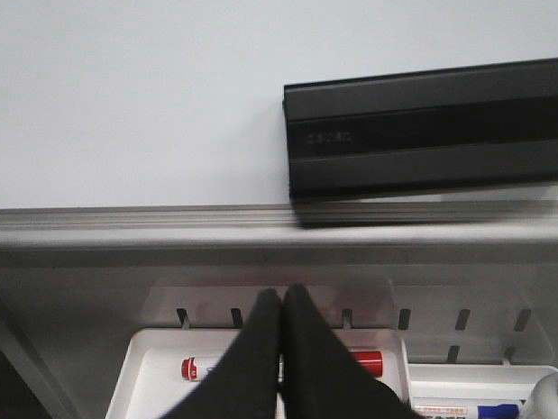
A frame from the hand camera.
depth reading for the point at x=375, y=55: 19.8 cm.
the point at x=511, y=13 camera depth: 19.0 cm.
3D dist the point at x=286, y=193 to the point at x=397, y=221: 5.1 cm.
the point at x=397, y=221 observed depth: 19.2 cm.
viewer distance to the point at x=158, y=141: 21.0 cm.
